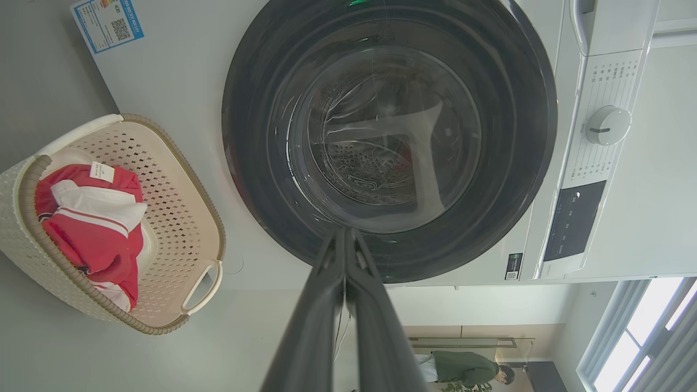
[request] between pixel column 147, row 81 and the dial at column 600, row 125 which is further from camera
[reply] pixel column 147, row 81
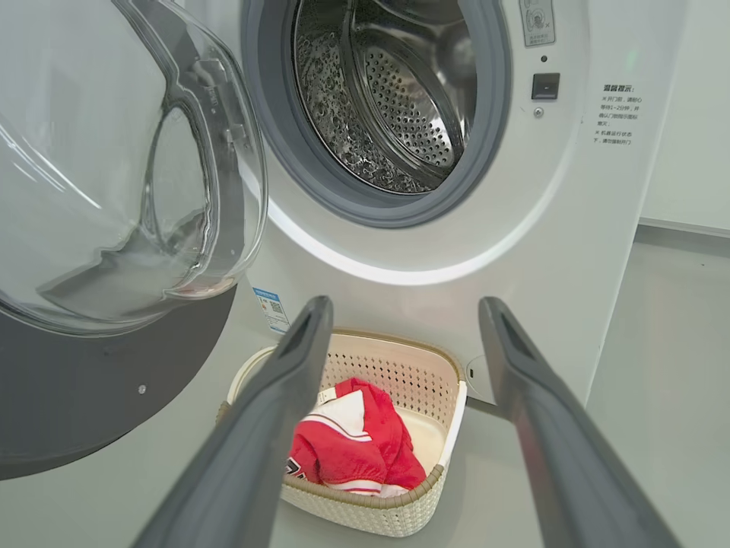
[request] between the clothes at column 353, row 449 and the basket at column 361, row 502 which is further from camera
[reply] the clothes
